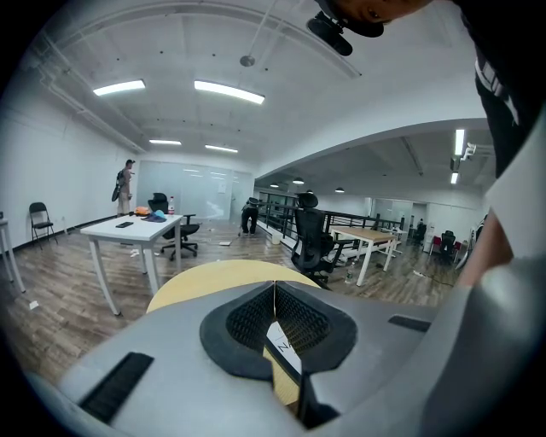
- What depth would a depth sensor at the camera report for the point at x=264, y=115?
- Looks like 3.24 m.
- Next, the distance between the point at x=264, y=115 and the point at x=208, y=171.
- Roughly 3.25 m.
- As seen in the photo, which lies farther from the camera: the point at x=328, y=227 or the point at x=217, y=220?
- The point at x=217, y=220.
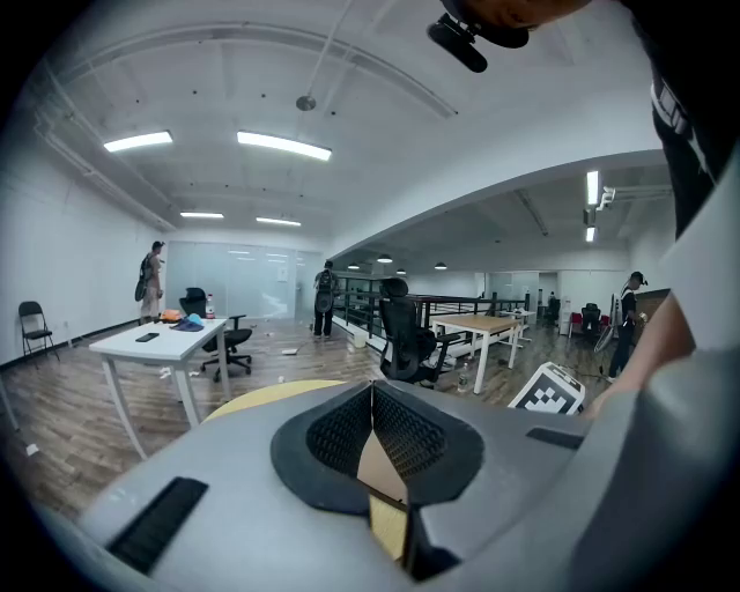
- What depth would a depth sensor at the camera report for the point at x=518, y=367?
- Looks like 2.13 m.
- Next, the distance between the point at x=446, y=383 and the point at x=393, y=319.
- Roughly 1.23 m.
- As seen in the photo, which lies farther from the camera: the point at x=393, y=319 or the point at x=308, y=368?
- The point at x=308, y=368.
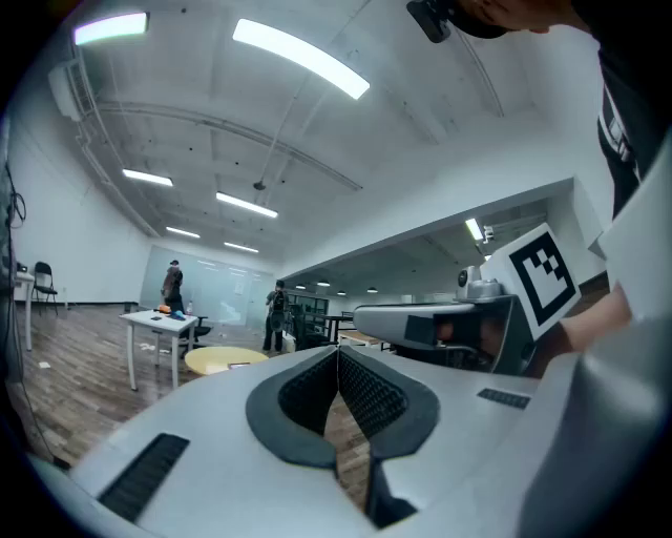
- What depth would a depth sensor at the camera report for the point at x=198, y=236?
- Looks like 4.66 m.
- Next, the distance between the point at x=198, y=236 and the point at x=386, y=216.
- Roughly 6.29 m.
- As seen in the photo, which lies farther from the camera: the point at x=276, y=266 or the point at x=377, y=184?
- The point at x=276, y=266.
